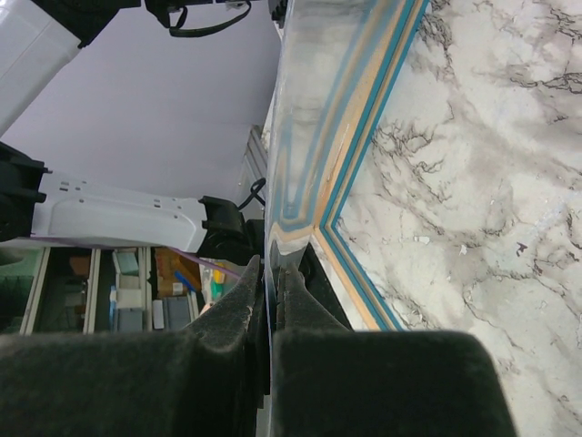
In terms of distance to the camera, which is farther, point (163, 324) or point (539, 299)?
point (163, 324)

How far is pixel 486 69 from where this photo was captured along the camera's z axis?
0.869 feet

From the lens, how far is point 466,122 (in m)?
0.281

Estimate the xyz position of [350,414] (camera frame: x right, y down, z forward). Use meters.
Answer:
(0.005, 0.016, 0.030)

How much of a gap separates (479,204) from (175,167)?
64.5cm

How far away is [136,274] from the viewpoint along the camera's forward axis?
2.574 m

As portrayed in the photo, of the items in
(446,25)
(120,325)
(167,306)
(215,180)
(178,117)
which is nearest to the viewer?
(446,25)

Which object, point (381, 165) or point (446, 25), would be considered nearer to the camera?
point (446, 25)

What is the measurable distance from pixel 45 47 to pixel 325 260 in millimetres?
364

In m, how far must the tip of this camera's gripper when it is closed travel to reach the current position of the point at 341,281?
0.265

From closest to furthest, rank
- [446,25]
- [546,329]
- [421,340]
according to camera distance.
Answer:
1. [421,340]
2. [546,329]
3. [446,25]

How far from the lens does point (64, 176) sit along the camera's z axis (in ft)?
1.364

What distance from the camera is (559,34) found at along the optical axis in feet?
0.721

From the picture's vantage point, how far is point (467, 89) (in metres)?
0.279

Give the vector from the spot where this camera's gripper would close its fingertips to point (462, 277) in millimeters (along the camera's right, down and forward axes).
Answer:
(140, 25, 132)

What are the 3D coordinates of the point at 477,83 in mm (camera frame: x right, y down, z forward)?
(141, -106, 271)

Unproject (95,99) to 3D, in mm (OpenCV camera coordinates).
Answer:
(-350, -215, 625)

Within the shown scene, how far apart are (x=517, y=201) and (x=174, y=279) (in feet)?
8.347

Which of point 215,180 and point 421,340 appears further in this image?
point 215,180

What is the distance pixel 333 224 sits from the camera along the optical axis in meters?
0.455

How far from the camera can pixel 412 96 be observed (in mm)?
335

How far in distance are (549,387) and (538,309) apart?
0.048 metres

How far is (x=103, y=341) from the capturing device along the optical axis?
0.110 feet

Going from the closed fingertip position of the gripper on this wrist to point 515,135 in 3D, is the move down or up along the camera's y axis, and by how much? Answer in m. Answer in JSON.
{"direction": "up", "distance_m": 0.079}

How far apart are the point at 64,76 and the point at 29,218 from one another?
13.03 inches

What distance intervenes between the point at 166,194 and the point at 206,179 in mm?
95

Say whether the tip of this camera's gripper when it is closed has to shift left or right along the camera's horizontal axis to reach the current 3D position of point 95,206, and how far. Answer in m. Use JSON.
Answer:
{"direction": "left", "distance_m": 0.226}
